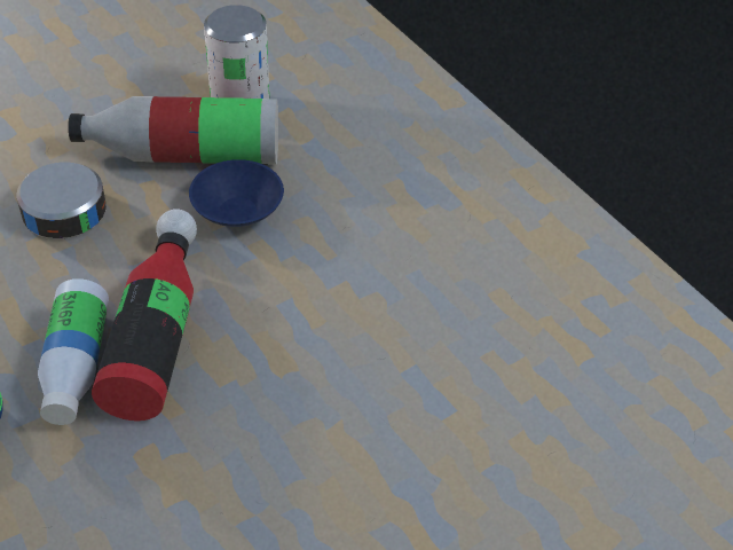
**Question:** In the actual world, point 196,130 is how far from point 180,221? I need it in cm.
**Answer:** about 11.8 centimeters

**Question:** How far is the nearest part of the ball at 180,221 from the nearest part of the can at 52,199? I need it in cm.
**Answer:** about 6.6 centimeters

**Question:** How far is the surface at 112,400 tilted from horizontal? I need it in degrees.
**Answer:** about 90 degrees

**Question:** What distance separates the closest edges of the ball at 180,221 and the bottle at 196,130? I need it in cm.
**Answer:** about 8.2 centimeters

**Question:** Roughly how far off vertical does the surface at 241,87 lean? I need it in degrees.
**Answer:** about 0 degrees

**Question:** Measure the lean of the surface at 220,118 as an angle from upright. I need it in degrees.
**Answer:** about 61 degrees

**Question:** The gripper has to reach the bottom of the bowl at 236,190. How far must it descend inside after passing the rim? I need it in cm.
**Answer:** about 2.7 centimeters

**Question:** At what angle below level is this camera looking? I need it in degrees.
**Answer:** about 47 degrees

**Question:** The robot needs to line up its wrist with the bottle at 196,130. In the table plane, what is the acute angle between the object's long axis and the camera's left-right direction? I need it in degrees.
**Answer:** about 0 degrees

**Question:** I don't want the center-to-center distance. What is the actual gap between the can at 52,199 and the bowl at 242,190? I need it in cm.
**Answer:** about 8.7 centimeters

